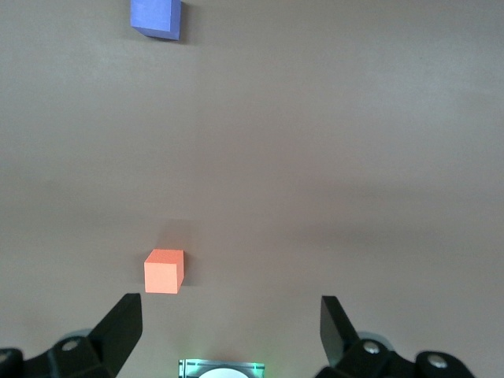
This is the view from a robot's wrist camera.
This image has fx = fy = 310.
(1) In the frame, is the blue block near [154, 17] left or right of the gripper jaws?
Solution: left
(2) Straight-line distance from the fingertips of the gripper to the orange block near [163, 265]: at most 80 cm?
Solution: yes
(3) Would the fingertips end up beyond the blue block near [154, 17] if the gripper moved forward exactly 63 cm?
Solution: yes
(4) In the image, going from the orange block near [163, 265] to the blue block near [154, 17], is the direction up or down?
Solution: up
